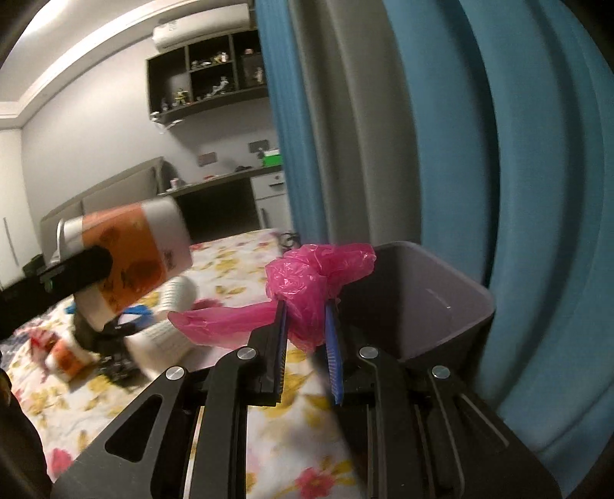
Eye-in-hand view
What is the depth value of pixel <305, 433>? Reply in plain English.
=> That's 169 mm.
How far away does the crumpled pink plastic bag near <315, 280> sit from the point where this was shot? Reply in plain English.
=> 124 mm.
depth of pixel <378, 238>
Reply in plain English.
=> It's roughly 452 mm from the lens.
Which is at less depth: pixel <194, 396> or the grey bin near <434, 303>? Reply in plain English.
=> Pixel <194, 396> is closest.
What is the distance between the camera and pixel <444, 221>? Reply in plain English.
=> 299 mm or so.
